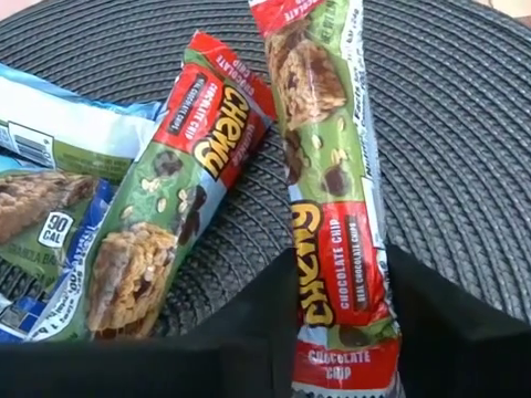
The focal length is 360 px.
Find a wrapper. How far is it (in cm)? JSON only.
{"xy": [310, 28], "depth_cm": 9.9}
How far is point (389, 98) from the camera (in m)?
0.131
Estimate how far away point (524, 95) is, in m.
0.125
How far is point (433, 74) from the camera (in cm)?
13.4
